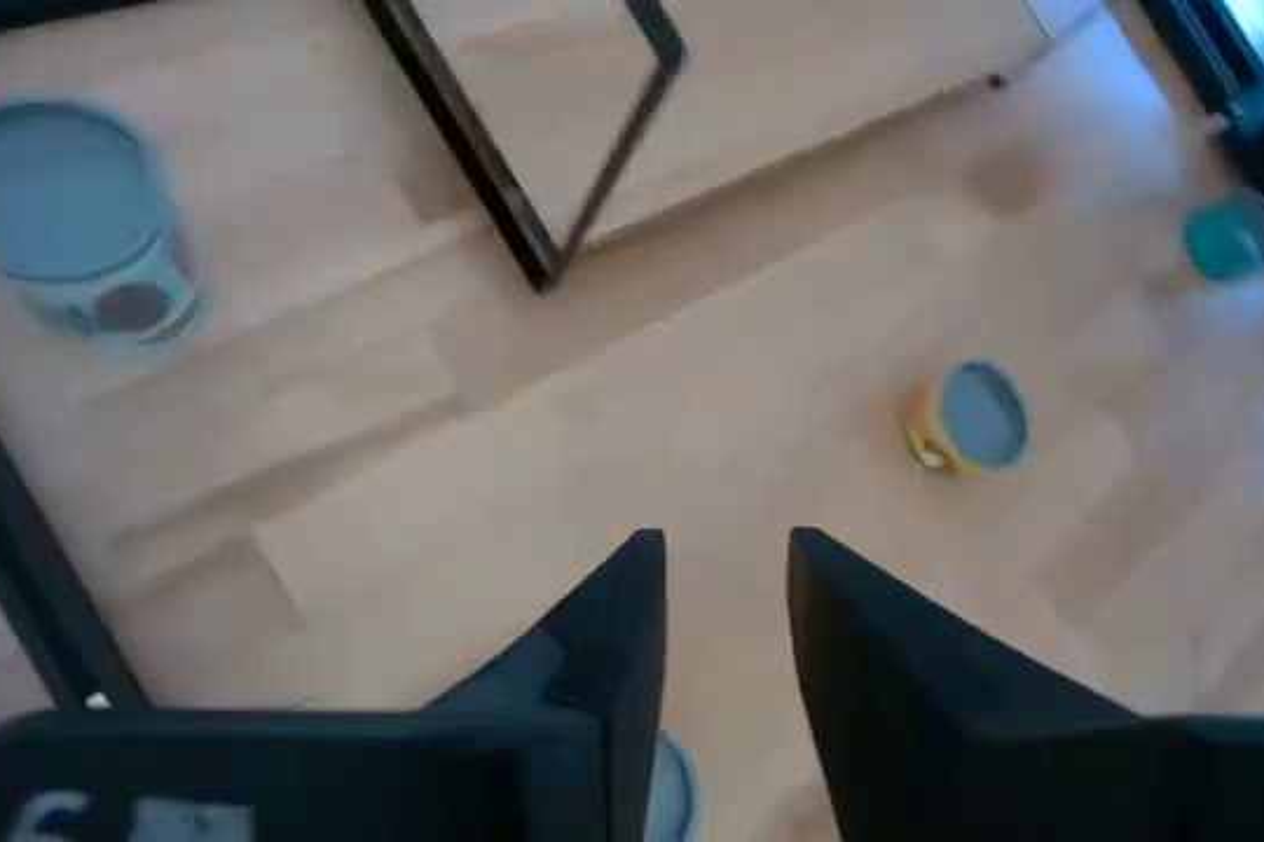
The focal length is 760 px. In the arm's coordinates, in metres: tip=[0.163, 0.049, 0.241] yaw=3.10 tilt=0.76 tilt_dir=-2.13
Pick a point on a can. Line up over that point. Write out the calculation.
Can: at (52, 206)
Spot straight below the gripper: (432, 624)
Offset right in the image ≈ -0.143 m
Offset up in the image ≈ 0.128 m
Image right, in the arm's axes = (cos(yaw), sin(yaw)) = (cos(3.10), sin(3.10)) = (-0.999, 0.042)
Image up, in the arm's axes = (-sin(yaw), cos(yaw)) = (-0.042, -0.999)
Move = offset right × image right + offset up × image up = -0.143 × (-0.999, 0.042) + 0.128 × (-0.042, -0.999) = (0.137, -0.134) m
Goal = tip + move = (0.163, 0.049) + (0.137, -0.134) = (0.300, -0.085) m
Distance to move = √(0.137² + (-0.134)²) = 0.192 m
Lined up before the move (within 0.02 m)? 0.192 ≥ 0.02, so no
